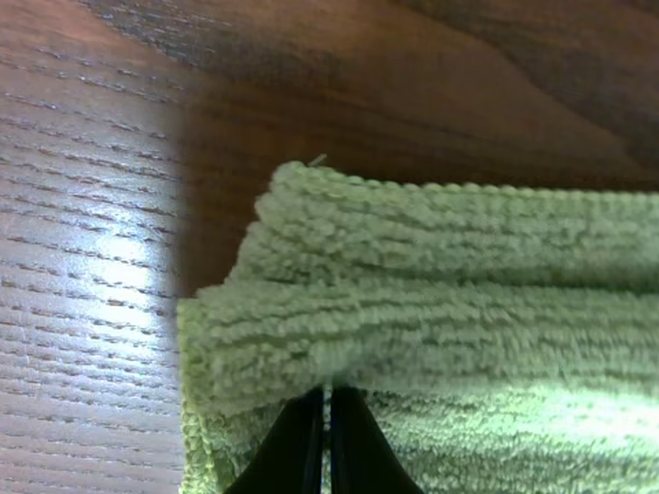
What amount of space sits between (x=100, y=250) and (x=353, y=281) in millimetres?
47

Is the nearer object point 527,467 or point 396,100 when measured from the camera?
point 396,100

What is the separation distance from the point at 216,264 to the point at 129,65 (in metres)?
0.037

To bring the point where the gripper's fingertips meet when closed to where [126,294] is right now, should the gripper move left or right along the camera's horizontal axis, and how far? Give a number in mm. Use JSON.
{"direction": "left", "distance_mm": 36}

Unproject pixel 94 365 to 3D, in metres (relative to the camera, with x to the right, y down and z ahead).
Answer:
(-0.048, 0.024, 0.090)

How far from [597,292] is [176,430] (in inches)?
3.63

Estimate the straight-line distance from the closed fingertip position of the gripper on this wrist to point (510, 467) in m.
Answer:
0.045

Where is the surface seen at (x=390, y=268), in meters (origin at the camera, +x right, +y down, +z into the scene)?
(0.011, 0.004, 0.080)

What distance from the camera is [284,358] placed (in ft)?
0.260

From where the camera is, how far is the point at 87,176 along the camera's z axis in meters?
0.076

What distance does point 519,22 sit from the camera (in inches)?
2.88

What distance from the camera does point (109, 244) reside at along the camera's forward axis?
0.081 meters

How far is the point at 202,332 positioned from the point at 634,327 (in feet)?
0.268

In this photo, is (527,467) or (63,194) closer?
(63,194)

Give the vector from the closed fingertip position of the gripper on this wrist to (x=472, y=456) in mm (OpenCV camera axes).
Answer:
(34, 12, 2)

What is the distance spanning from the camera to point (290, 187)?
0.075m

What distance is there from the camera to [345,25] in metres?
0.071

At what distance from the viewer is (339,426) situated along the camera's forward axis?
0.239 feet

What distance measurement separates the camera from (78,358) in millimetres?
89

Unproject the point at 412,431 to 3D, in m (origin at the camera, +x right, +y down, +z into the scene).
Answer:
(0.017, 0.039, 0.093)

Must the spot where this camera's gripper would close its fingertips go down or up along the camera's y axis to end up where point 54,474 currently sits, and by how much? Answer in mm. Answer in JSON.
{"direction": "down", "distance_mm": 18}

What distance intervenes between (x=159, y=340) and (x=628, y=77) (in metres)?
0.100

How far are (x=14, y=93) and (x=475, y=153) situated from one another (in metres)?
0.078

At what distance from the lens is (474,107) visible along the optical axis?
0.078m
